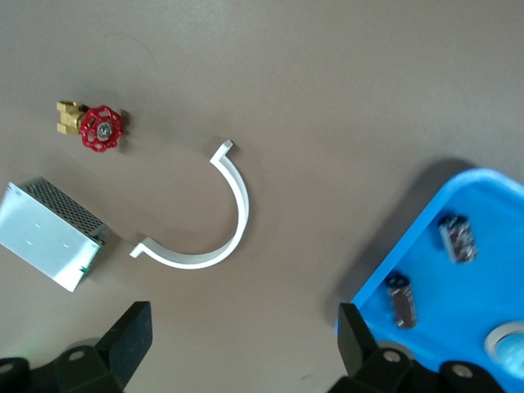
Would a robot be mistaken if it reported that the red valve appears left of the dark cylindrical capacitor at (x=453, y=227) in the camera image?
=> No.
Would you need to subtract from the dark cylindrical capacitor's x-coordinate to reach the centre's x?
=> Yes.
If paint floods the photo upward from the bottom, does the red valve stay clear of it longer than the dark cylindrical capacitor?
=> Yes.
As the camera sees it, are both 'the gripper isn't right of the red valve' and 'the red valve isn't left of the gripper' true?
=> No.
